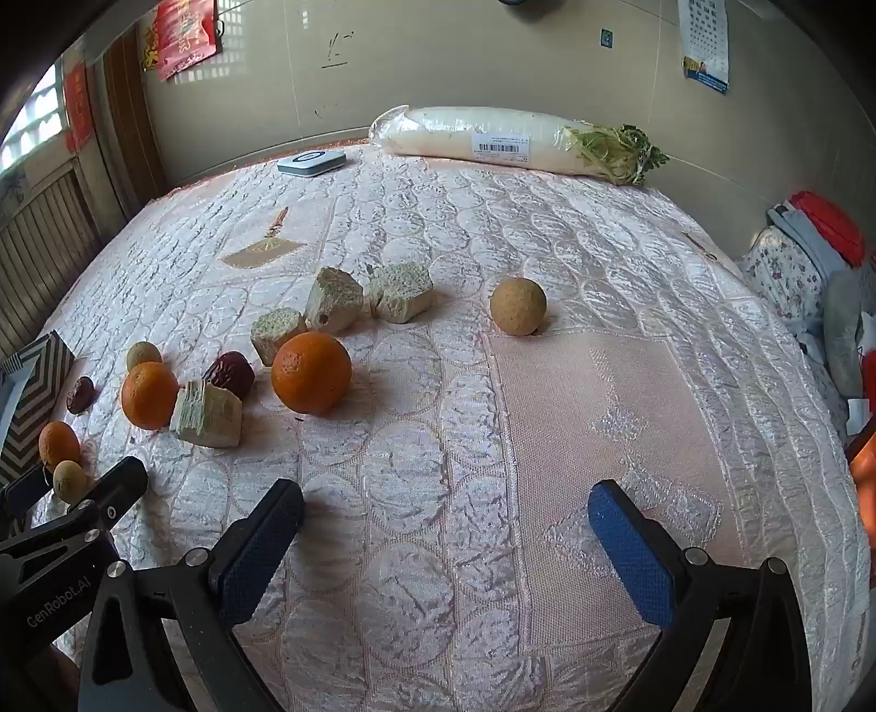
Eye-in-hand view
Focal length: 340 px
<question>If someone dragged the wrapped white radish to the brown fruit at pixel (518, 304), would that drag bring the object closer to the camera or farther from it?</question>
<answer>closer</answer>
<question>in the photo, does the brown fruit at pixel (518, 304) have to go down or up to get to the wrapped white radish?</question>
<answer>up</answer>
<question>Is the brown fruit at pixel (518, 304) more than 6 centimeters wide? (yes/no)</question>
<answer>No.</answer>
